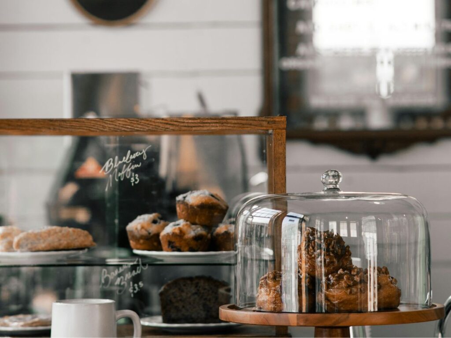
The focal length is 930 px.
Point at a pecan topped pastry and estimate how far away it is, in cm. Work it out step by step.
Pixel: (358, 290)
Edge pixels: (324, 292), (400, 289)
Apparent size = sqrt((400 - 324)**2 + (292 - 289)**2) = 76 px
Physical size ~ 10.6 cm
Depth = focal length * physical size / apparent size = 930 * 10.6 / 76 = 129.7 cm
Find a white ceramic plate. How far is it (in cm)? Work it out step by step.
Pixel: (190, 256)
Edge pixels: (133, 251), (234, 258)
Apparent size = sqrt((234 - 133)**2 + (258 - 251)**2) = 101 px
Physical size ~ 16.8 cm
Depth = focal length * physical size / apparent size = 930 * 16.8 / 101 = 154.7 cm
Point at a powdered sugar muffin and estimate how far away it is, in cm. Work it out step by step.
Pixel: (201, 207)
Edge pixels: (176, 204), (226, 211)
Apparent size = sqrt((226 - 176)**2 + (211 - 204)**2) = 50 px
Physical size ~ 8.4 cm
Depth = focal length * physical size / apparent size = 930 * 8.4 / 50 = 156.2 cm
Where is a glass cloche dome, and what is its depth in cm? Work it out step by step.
Pixel: (333, 251)
Edge pixels: (238, 254), (429, 249)
Apparent size = sqrt((429 - 238)**2 + (254 - 249)**2) = 191 px
Physical size ~ 28.0 cm
Depth = focal length * physical size / apparent size = 930 * 28.0 / 191 = 136.3 cm
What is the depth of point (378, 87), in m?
2.039
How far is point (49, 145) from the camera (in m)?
1.579
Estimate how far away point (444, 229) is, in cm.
204.3
